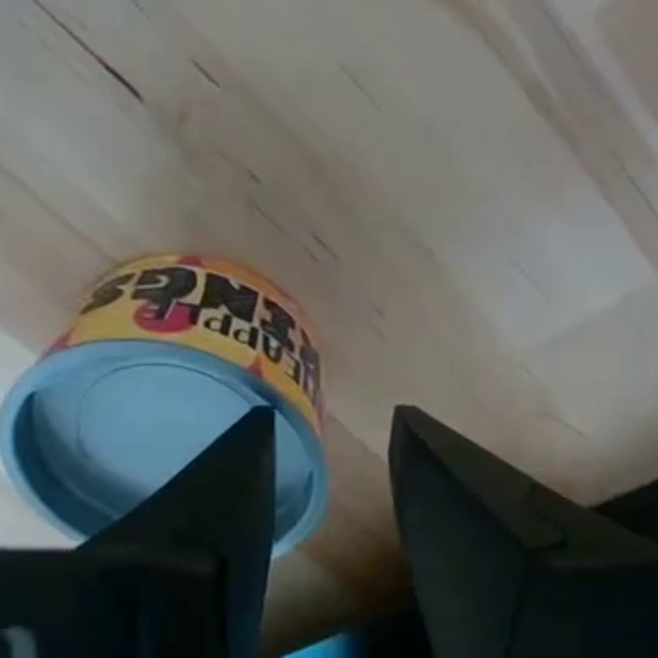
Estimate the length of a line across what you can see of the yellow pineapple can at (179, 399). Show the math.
True span ≈ 5.4 cm
Edges: (16, 384), (320, 412)
Apparent span = √((320 − 16)² + (412 − 384)²) = 305 px
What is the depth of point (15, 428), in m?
0.11
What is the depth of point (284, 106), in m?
0.11
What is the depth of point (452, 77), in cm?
10.4
